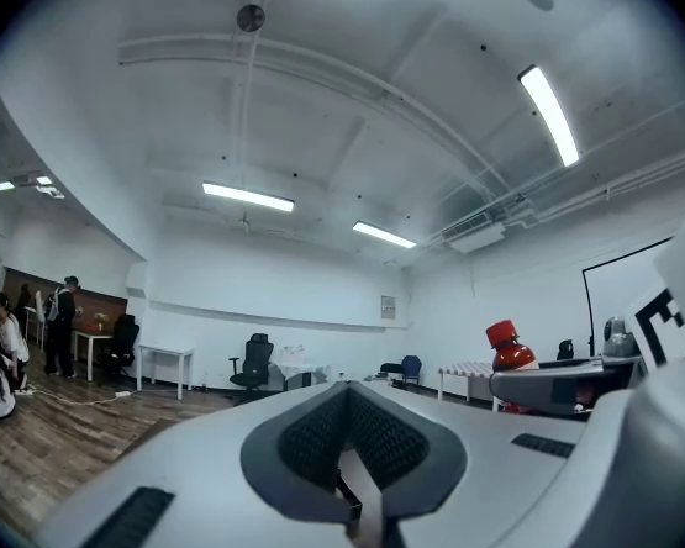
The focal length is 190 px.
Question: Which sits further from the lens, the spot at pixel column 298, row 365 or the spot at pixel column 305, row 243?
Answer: the spot at pixel column 305, row 243

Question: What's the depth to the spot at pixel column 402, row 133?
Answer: approximately 2.01m

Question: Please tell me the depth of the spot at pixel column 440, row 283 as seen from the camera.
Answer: approximately 4.22m

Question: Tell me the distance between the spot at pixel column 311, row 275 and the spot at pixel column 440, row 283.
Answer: approximately 3.06m

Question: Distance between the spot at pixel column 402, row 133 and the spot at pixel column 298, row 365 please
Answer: approximately 3.53m

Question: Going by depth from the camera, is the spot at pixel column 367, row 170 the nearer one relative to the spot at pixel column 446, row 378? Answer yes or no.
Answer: yes

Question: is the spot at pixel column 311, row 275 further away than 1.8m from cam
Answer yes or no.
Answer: yes

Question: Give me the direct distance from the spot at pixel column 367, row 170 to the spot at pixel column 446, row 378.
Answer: approximately 4.35m

